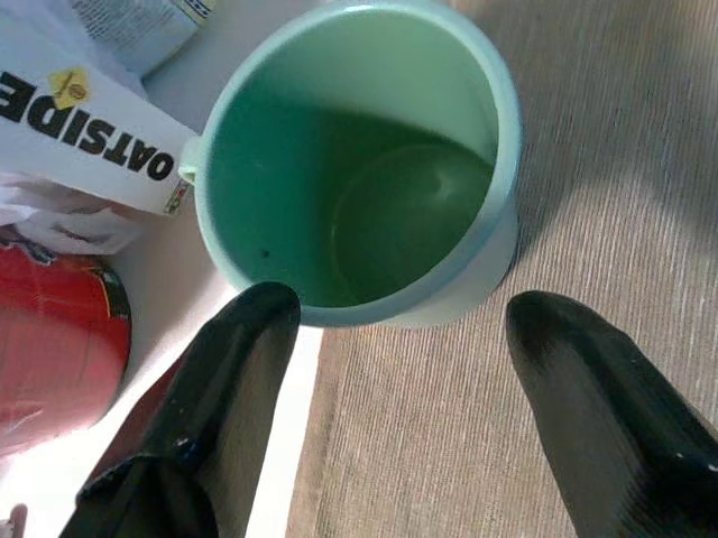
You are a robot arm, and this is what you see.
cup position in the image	(370, 168)
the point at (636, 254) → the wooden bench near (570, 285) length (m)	no wooden bench visible
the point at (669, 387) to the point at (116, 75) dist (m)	0.24
